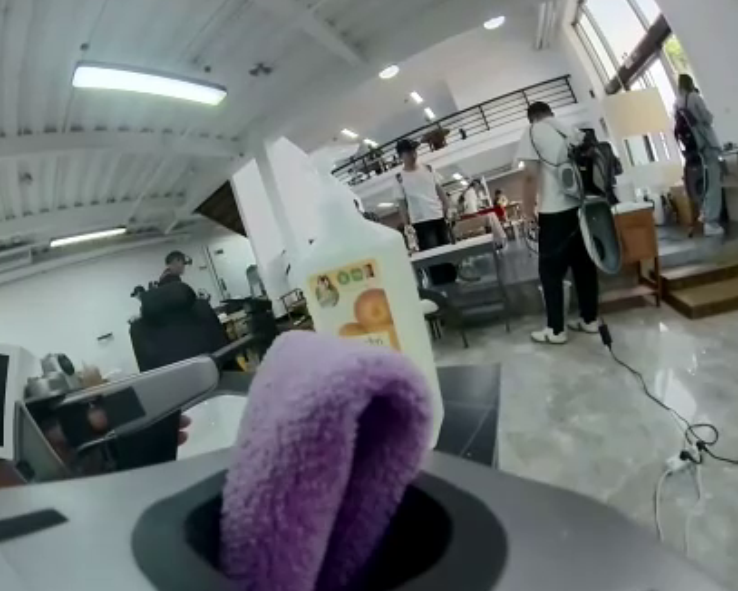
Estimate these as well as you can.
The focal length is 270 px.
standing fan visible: 0.
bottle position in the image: <350, 292>
